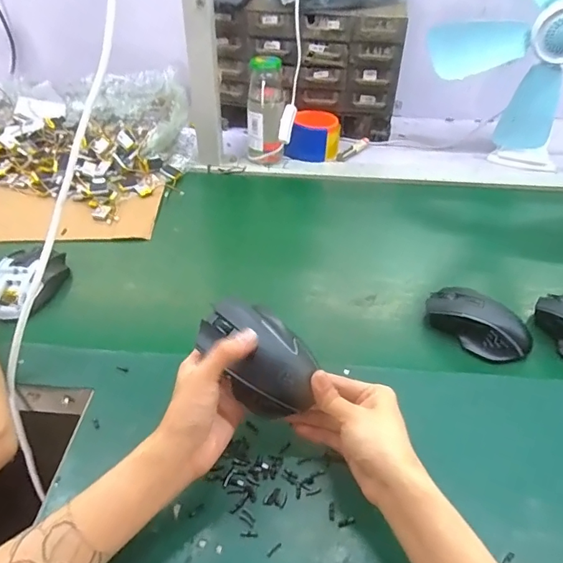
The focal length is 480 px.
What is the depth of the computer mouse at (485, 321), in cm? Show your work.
Edges: (431, 293), (526, 356)
True size ≈ 12.9 cm
Apparent size = √((526 - 431)² + (356 - 293)²) = 114 px
Depth = focal length × true size / apparent size = 480 × 12.9 / 114 = 54.3 cm
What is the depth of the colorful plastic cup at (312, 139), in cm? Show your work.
Edges: (285, 146), (338, 145)
True size ≈ 9.7 cm
Apparent size = √((338 - 285)² + (146 - 145)²) = 53 px
Depth = focal length × true size / apparent size = 480 × 9.7 / 53 = 87.8 cm
